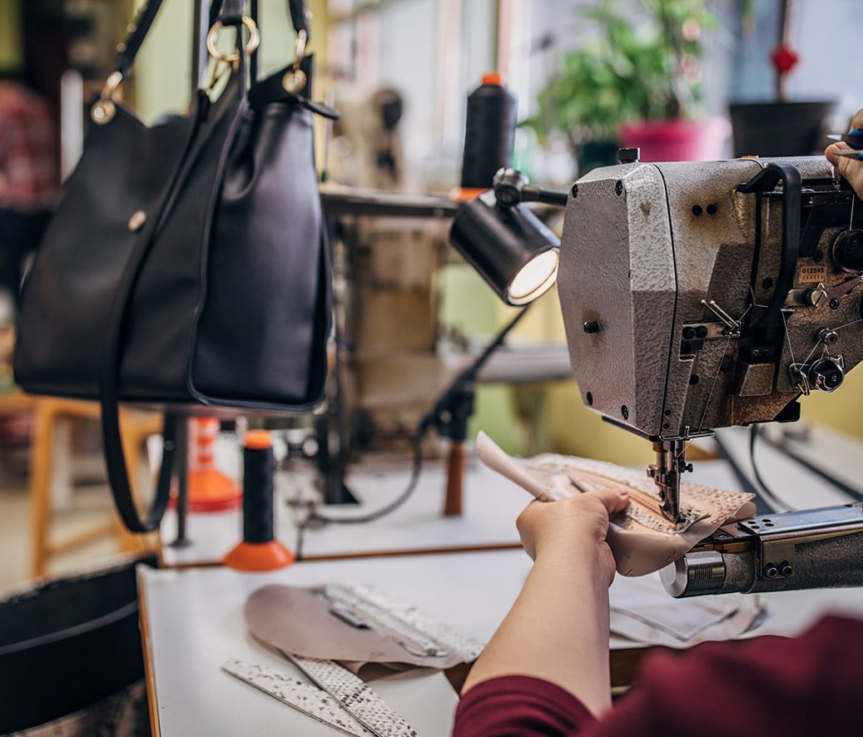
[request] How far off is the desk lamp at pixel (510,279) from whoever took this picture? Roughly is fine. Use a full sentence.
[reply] The depth of the desk lamp at pixel (510,279) is 1196 millimetres.
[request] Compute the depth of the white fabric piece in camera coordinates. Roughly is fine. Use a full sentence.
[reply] The picture puts the white fabric piece at a depth of 1268 millimetres.
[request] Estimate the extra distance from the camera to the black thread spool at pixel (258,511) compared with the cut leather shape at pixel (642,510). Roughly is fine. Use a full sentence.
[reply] Behind the cut leather shape at pixel (642,510), at a greater camera distance, sits the black thread spool at pixel (258,511), by 216 millimetres.
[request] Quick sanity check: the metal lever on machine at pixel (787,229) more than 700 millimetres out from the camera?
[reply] yes
